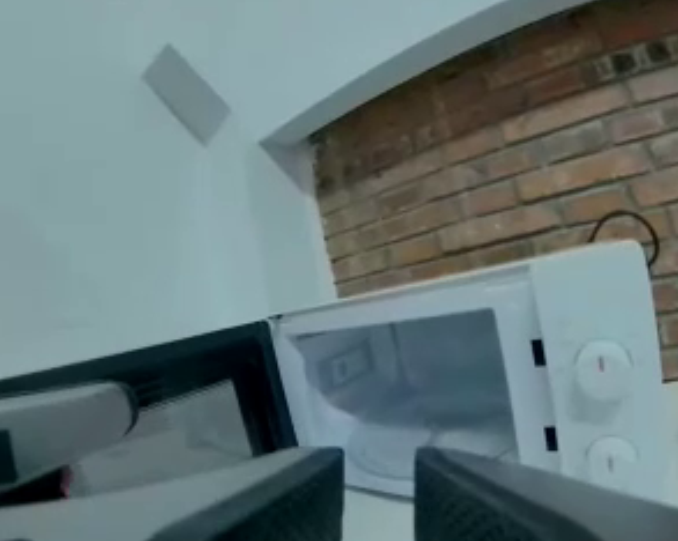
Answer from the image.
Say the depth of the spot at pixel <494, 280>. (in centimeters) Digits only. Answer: 27.5
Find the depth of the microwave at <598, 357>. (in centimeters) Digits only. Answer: 18.7
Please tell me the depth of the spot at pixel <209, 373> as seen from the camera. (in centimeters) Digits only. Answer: 39.3
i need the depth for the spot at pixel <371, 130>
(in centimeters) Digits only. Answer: 77.9
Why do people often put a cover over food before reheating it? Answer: A cover helps stop splatters and keeps the food moist.
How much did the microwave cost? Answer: The photo can't show what the microwave cost.
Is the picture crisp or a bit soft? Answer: The picture is a bit soft, with fine details looking blurry.
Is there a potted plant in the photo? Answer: No, there isn't.
